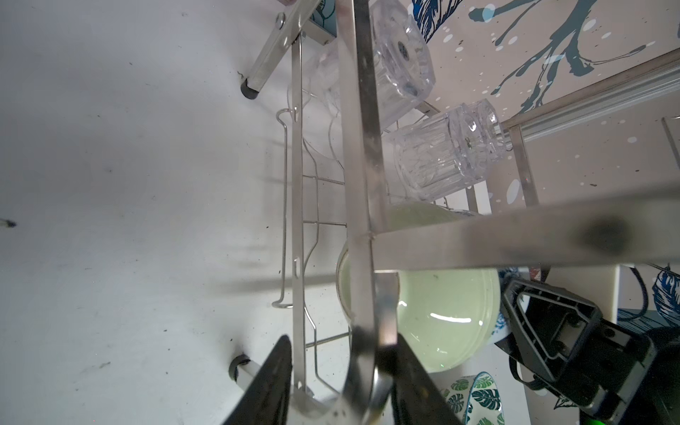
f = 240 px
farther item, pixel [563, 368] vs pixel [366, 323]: Pixel [563, 368]
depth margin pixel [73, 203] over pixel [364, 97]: 0.043 m
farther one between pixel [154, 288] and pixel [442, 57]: Pixel [442, 57]
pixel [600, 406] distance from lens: 0.164 m
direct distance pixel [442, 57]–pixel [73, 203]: 0.525 m
